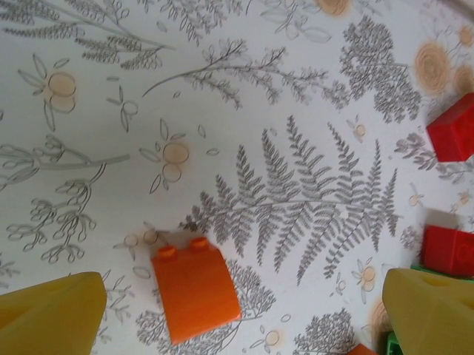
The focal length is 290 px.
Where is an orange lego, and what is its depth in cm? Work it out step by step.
Pixel: (200, 299)
Opposite edges: (184, 249), (207, 331)
Size in pixels = √((207 - 184)² + (331 - 249)²) = 85 px
Real size ≈ 3.8 cm
Distance = focal length · real size / size in pixels = 290 · 3.8 / 85 = 13.0 cm
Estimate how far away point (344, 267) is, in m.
0.191
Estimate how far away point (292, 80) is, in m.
0.173
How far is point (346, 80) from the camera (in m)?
0.190
